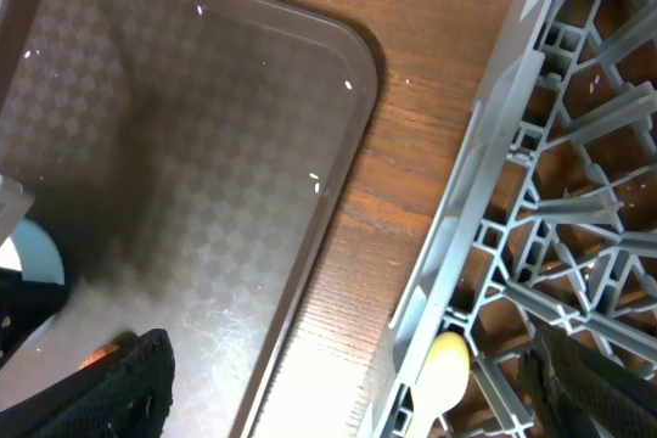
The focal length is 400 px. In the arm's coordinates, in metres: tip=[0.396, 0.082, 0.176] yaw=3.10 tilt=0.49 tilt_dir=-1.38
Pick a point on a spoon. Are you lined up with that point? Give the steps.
Spoon: pixel (442, 381)
Going straight down, the gripper lands at: (376, 280)
Gap right in the image ≈ 0.041 m
Gap up in the image ≈ -0.057 m
Image right, in the arm's axes = (cos(yaw), sin(yaw)) = (cos(3.10), sin(3.10)) = (-0.999, 0.042)
Image up, in the arm's axes = (-sin(yaw), cos(yaw)) = (-0.042, -0.999)
Move = gap right * image right + gap up * image up = 0.041 * (-0.999, 0.042) + (-0.057) * (-0.042, -0.999) = (-0.039, 0.059) m
New position = tip + move = (0.396, 0.082) + (-0.039, 0.059) = (0.357, 0.141) m
Distance to move = sqrt((-0.039)^2 + 0.059^2) = 0.071 m
Lined up (within 0.02 m)? 0.071 >= 0.02, so no
